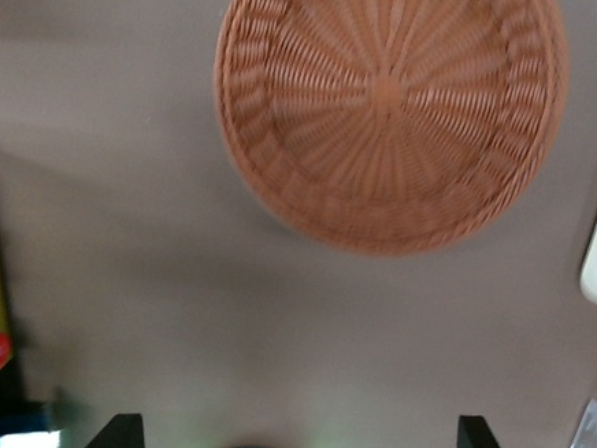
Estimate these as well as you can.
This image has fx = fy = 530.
Compared with the jaws, the basket at (389, 81) is off to the right.
The along-axis distance from the fingertips to the basket at (389, 81) works out to 0.347 m.
In the tool frame, the up-or-down offset from the tool line to the basket at (389, 81) is 0.152 m up.
